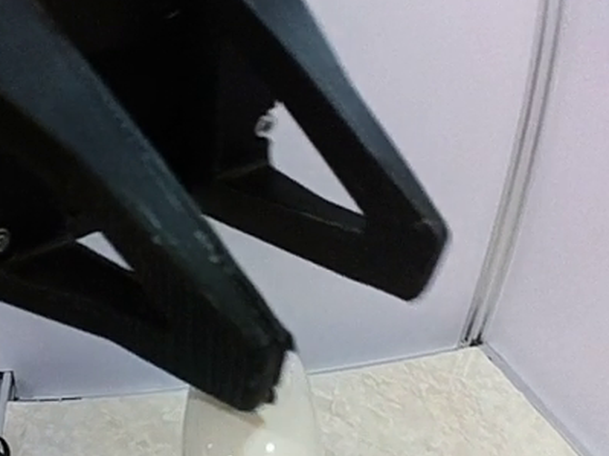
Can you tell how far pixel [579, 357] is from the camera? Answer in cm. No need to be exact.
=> I'd estimate 65 cm.
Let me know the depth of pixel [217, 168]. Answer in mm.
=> The camera is 126 mm from pixel [217, 168].
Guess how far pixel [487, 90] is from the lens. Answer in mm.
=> Pixel [487, 90] sits about 680 mm away.
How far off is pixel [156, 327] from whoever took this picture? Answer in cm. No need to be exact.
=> Close to 8 cm.
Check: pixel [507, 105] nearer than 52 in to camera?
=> yes
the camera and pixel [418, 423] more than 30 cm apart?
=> yes
